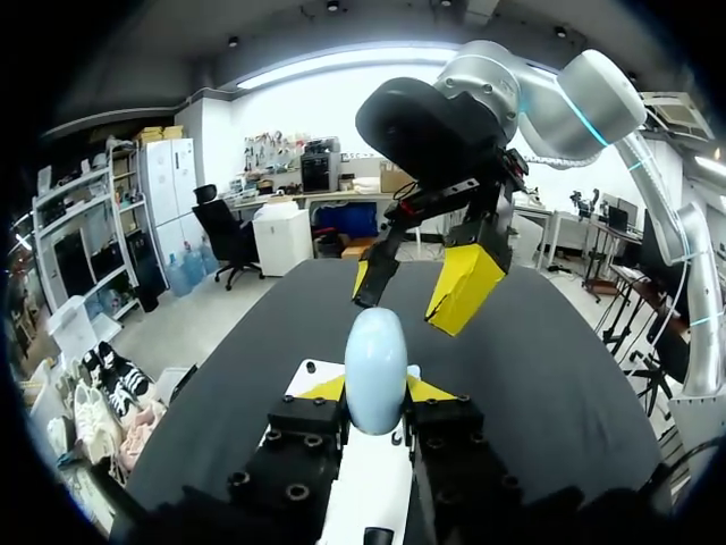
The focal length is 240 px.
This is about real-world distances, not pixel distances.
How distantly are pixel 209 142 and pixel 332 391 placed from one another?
387.9 centimetres

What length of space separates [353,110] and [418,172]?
308.2cm

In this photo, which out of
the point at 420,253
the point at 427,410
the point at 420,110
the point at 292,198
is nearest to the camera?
the point at 427,410

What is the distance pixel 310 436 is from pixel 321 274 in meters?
0.529

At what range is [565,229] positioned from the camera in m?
2.597

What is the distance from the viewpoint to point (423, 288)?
49.8 centimetres

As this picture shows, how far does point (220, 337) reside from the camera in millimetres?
1479

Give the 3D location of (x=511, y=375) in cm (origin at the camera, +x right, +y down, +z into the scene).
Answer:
(18.1, 12.3, 27.9)

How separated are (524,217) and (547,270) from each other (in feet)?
2.373

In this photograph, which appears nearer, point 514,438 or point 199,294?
point 514,438

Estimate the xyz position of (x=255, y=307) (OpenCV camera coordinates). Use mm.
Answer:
(-255, 44, 447)

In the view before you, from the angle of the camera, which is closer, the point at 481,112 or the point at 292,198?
the point at 481,112

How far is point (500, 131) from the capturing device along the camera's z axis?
0.153 m

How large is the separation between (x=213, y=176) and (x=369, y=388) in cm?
380.8

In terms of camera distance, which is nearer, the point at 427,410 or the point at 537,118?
the point at 427,410

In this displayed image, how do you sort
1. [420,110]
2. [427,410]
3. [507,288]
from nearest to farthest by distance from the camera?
[427,410]
[420,110]
[507,288]

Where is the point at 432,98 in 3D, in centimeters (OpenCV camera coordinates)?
(3.5, -12.3, 11.9)

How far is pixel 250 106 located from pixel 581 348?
4.243 metres

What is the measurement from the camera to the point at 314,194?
2.453 m

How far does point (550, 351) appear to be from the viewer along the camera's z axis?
0.307 meters

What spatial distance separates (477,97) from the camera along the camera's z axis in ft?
0.484

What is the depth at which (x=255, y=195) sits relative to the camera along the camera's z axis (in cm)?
276.8

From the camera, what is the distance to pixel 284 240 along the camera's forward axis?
2.048 metres
